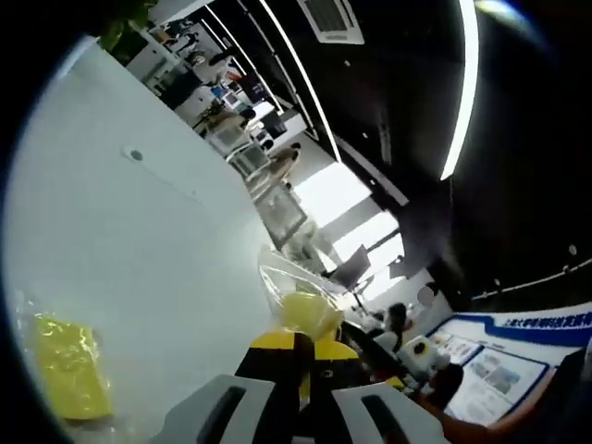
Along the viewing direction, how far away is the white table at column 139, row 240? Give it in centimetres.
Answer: roughly 22.1cm
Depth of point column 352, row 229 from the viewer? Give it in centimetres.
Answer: roughly 431.5cm
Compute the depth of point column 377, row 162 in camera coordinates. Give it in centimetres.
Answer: roughly 354.7cm
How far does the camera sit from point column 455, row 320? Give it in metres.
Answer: roughly 2.476m
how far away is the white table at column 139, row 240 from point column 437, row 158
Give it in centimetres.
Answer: roughly 289.3cm
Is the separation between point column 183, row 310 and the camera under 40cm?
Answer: yes
